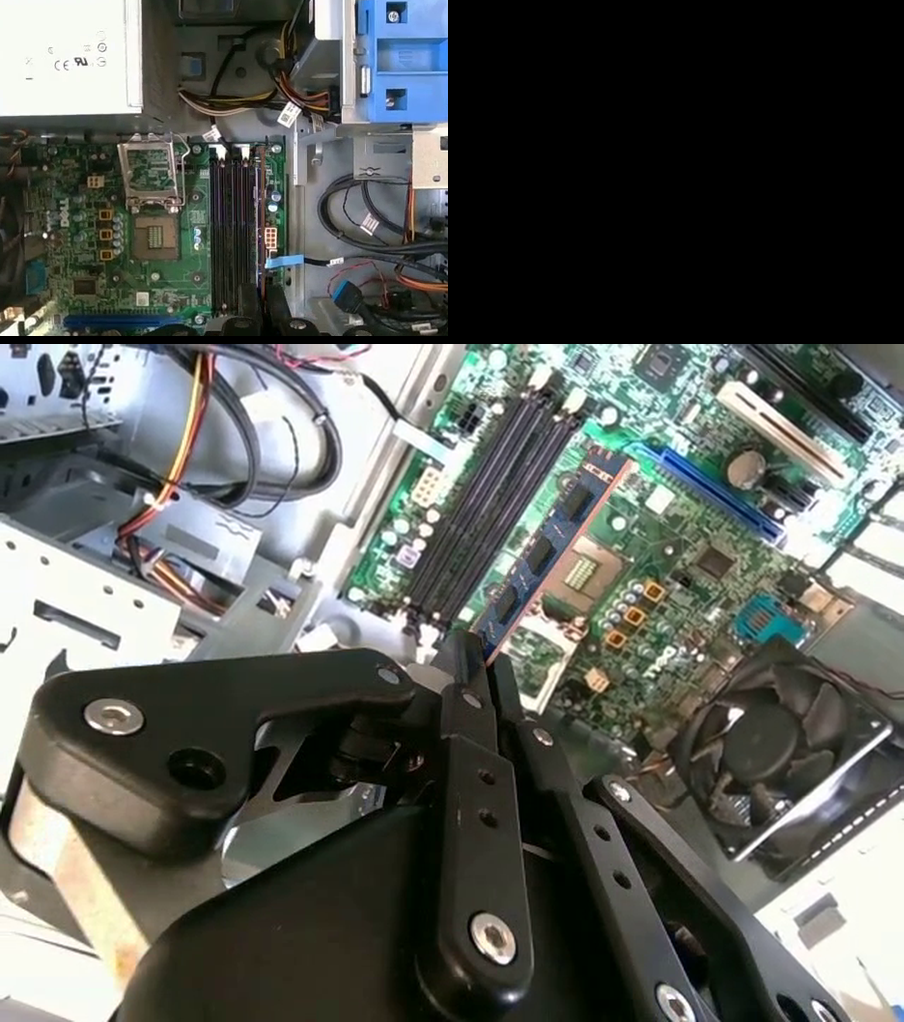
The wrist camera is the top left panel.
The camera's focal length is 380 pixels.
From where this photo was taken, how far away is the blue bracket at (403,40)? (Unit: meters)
0.190 m

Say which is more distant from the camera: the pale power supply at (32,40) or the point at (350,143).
The point at (350,143)

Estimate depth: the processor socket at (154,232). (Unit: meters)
0.350 m

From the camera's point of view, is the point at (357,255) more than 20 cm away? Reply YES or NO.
YES

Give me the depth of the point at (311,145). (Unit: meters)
0.351 m

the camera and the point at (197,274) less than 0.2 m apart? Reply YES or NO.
NO

